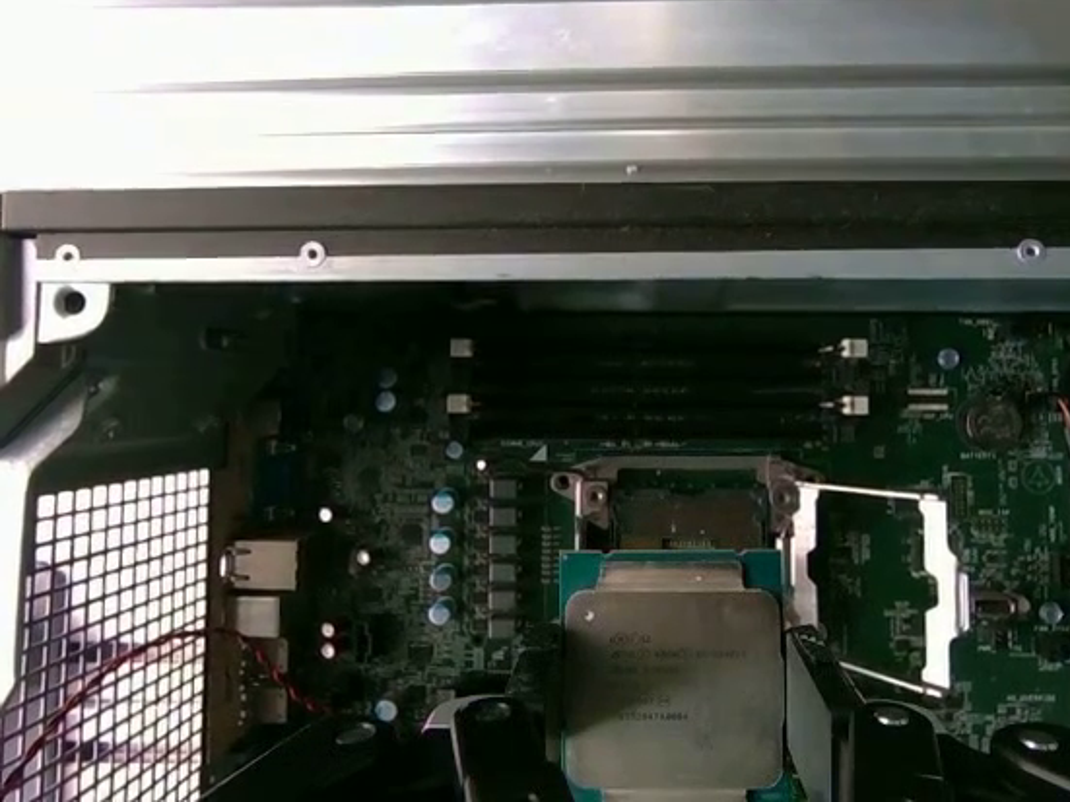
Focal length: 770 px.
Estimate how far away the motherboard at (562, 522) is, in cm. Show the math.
Real span ≈ 30.5 cm
Edge pixels: (251, 517), (1068, 532)
Apparent span = √((1068 − 251)² + (532 − 517)²) = 817 px
Distance from the camera = focal length × real span / apparent span = 770 × 30.5 / 817 = 28.7 cm
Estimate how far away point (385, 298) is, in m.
0.271
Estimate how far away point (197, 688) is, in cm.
25.2
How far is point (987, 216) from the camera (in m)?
0.144
